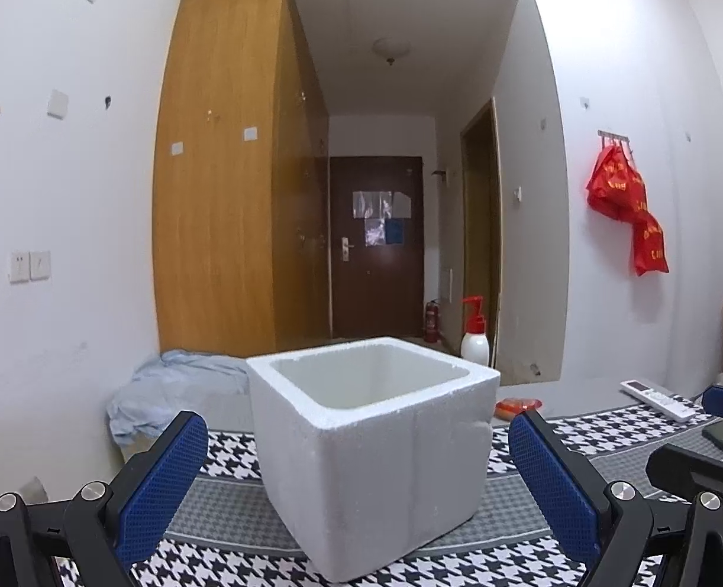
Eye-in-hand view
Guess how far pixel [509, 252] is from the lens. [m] Approximately 2.037 m.
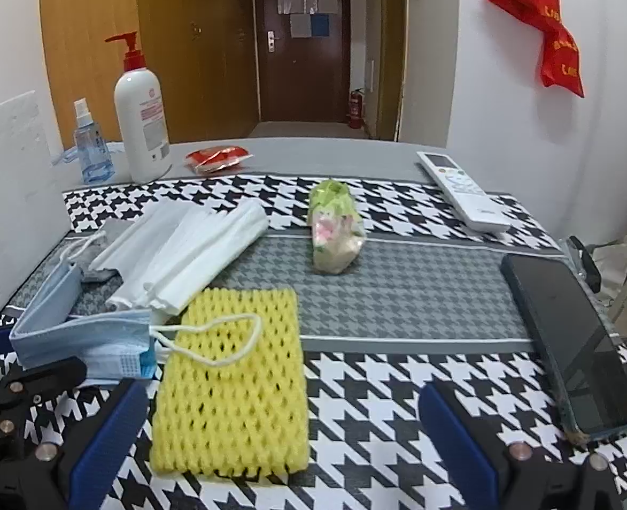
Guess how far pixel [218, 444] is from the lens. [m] Approximately 0.114 m.
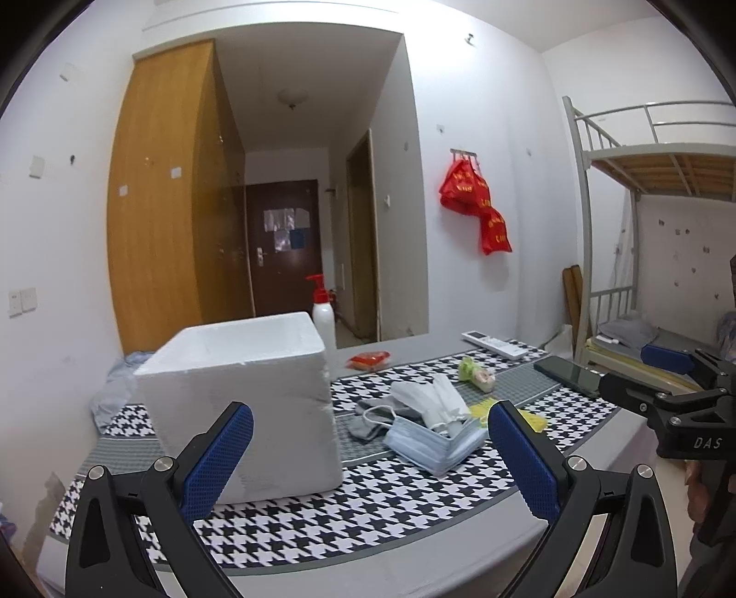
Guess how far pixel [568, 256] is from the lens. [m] Approximately 1.960 m.
